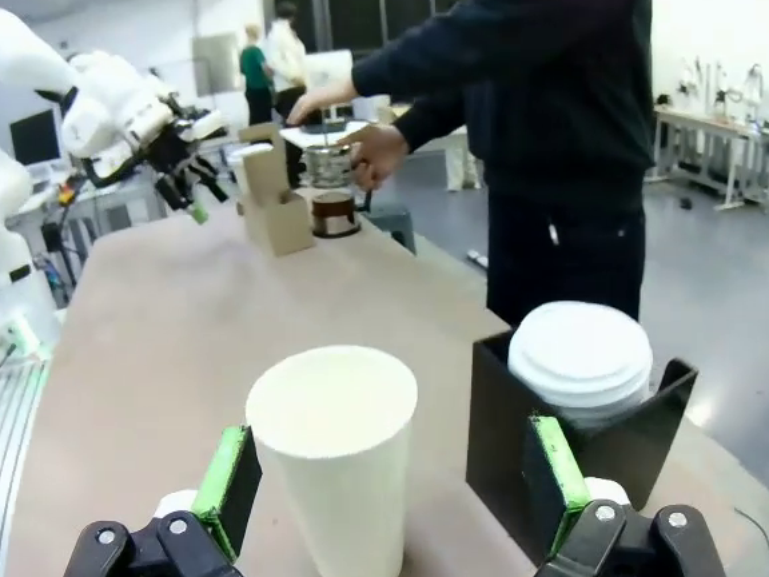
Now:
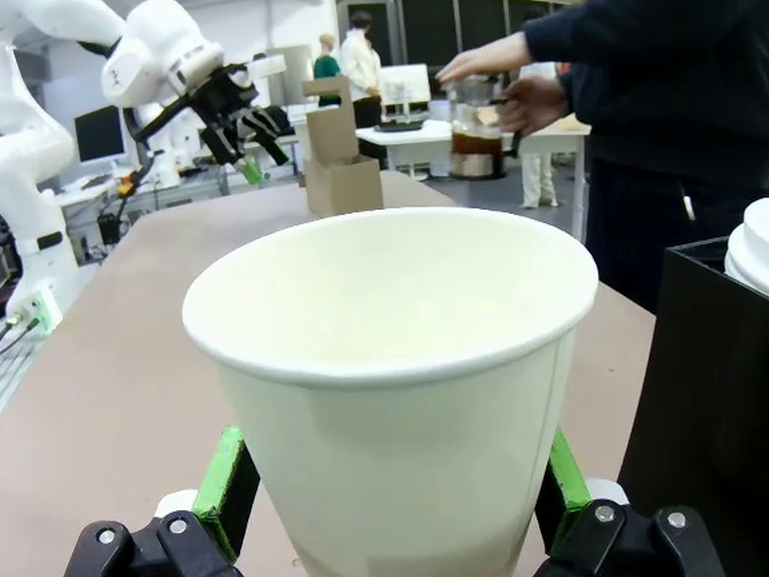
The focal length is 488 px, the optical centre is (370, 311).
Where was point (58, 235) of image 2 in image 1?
[26, 268]
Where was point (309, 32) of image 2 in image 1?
[234, 20]
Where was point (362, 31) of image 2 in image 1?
[287, 21]
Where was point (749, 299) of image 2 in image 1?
[510, 383]
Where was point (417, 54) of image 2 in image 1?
[341, 37]
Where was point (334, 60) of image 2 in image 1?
[260, 51]
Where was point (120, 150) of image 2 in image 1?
[56, 155]
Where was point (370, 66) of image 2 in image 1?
[295, 55]
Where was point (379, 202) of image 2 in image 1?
[310, 234]
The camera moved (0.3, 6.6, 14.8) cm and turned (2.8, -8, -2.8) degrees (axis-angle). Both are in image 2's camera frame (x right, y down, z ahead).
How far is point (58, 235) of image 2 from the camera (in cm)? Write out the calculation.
In image 1: (26, 268)
Lens distortion: too large to triangulate
Depth by eye ~ 79.4 cm
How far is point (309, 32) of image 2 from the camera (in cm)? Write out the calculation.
In image 1: (234, 20)
Lens distortion: too large to triangulate
Depth by eye ~ 574.0 cm
